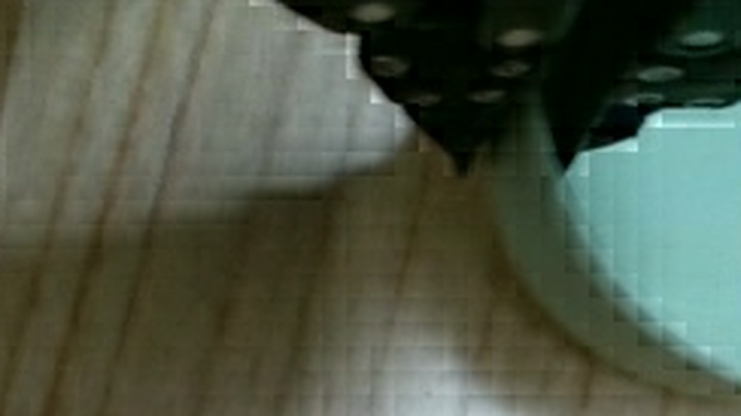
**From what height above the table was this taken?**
8.0 in.

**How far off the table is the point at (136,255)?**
0.0 in.

